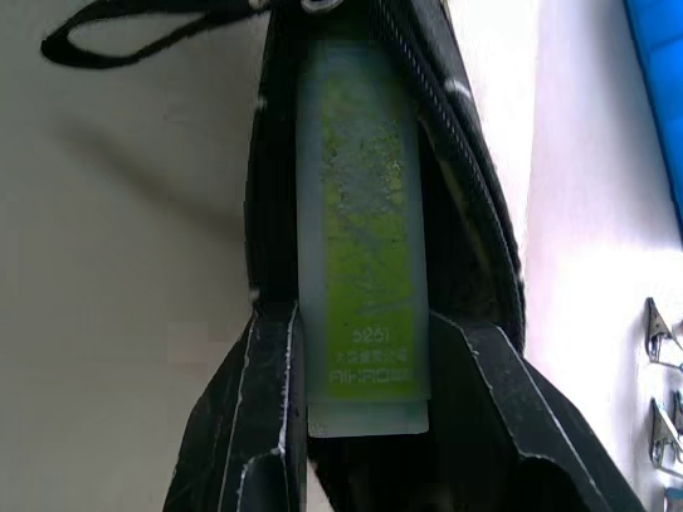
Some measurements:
1. How far does the camera sit from pixel (x=517, y=322)? (in centimetres) Tell me briefly.
The depth of pixel (x=517, y=322) is 9.7cm.
2. What's the depth to pixel (x=435, y=200)? (in centimetres) Tell me briefly.
Judging by eye, pixel (x=435, y=200) is 9.8cm from the camera.
3. Depth-wise, which is further back, pixel (x=648, y=30) or pixel (x=291, y=219)? Answer in a sentence.
Comparing pixel (x=648, y=30) with pixel (x=291, y=219), the object at greater depth is pixel (x=648, y=30).
4. Please compare pixel (x=434, y=233) and pixel (x=574, y=444) and say which is nearer to the camera. Tell me briefly.
Depth-wise, of pixel (x=434, y=233) and pixel (x=574, y=444), the nearer is pixel (x=574, y=444).
5. Length of the straight line joining pixel (x=291, y=219) and pixel (x=302, y=356)? (in centimetres) Tell me briefly.
From pixel (x=291, y=219) to pixel (x=302, y=356) it is 2.7cm.
6. Need depth of pixel (x=302, y=356) from the camera. (in centimetres) Tell me briefly.
Pixel (x=302, y=356) has a depth from the camera of 8.7cm.
